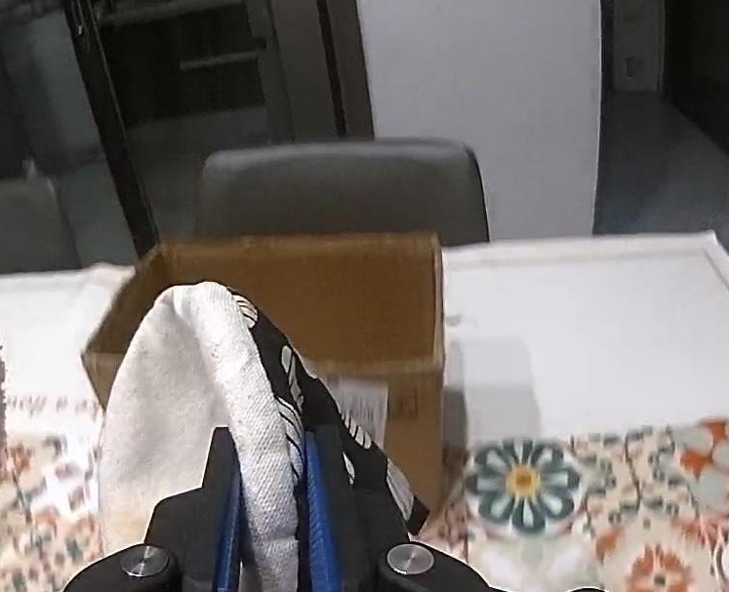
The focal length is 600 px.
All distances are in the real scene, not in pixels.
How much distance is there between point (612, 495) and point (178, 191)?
8.246 ft

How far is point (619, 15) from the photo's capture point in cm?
296.3

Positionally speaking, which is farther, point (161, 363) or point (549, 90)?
point (549, 90)

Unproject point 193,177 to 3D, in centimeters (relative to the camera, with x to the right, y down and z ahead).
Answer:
(-80.0, -56.2, 273.2)

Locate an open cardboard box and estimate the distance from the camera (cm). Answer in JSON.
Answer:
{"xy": [312, 297], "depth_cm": 47.7}

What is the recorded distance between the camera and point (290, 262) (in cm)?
46.1

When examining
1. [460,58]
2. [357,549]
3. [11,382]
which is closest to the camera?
[357,549]

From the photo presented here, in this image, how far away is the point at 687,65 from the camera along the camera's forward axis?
9.121ft

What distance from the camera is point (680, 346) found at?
0.524 meters

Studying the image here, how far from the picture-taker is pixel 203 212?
2.454 feet

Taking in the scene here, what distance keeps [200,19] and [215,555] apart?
11.362ft

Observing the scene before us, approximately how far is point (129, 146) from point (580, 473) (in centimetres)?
158.7

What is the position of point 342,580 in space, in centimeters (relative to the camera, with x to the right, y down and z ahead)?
(-0.2, 3.9, 7.5)

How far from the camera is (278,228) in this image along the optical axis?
744 millimetres

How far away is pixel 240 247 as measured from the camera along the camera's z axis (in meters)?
0.462

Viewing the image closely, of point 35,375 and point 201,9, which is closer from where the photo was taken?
point 35,375

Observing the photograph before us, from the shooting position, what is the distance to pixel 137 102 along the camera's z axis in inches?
129.77

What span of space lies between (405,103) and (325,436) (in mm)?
1388
